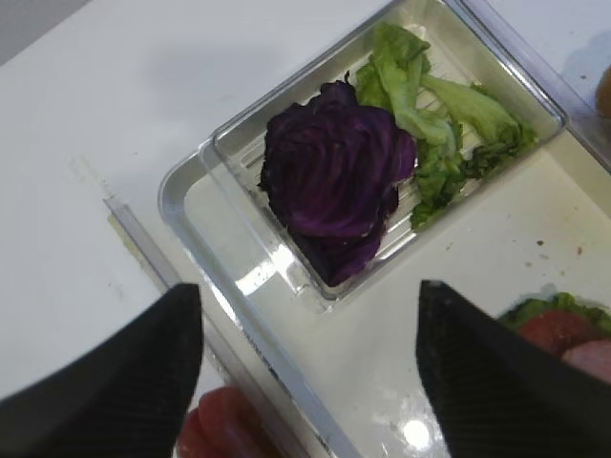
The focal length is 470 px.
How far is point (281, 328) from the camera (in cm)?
32.3
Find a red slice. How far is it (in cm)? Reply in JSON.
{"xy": [558, 329], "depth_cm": 28.8}
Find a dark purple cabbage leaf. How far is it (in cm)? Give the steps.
Position in the image: (338, 155)
Endpoints: (292, 105), (384, 232)
Size in the image = √((384 - 292)² + (232 - 105)²) = 157 px
True size ≈ 10.8 cm
Depth = focal length · true size / size in the image = 470 · 10.8 / 157 = 32.3 cm
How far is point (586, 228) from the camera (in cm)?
32.3
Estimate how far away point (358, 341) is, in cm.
31.9
